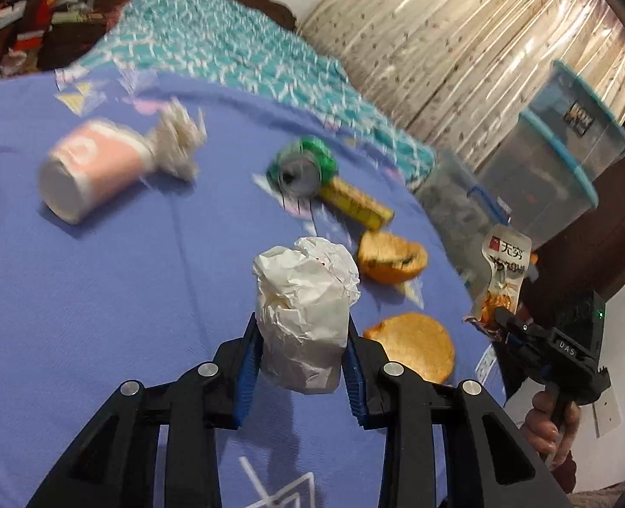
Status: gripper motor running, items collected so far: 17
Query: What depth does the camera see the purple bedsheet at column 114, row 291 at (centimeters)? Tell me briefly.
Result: I'd say 13.7 cm.
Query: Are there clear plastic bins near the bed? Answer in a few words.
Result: Yes, there are.
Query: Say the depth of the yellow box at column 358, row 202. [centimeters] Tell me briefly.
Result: It's about 34.3 cm away.
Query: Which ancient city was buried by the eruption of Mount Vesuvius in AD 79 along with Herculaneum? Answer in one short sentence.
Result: Pompeii was buried along with Herculaneum.
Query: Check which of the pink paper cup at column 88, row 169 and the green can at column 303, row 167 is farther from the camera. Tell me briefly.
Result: The green can is the farther one.
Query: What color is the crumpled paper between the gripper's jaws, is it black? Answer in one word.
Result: White
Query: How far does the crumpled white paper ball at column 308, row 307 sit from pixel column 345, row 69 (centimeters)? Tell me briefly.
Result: Around 199.7 cm.
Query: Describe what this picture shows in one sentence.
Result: A black gripper holds crumpled white paper over a bed with a blue-purple sheet, where a pink and white cup, a green can and pieces of orange peel are scattered, while a hand at the right holds another gripper with a small packet.
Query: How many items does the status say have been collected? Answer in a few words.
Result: 17 items
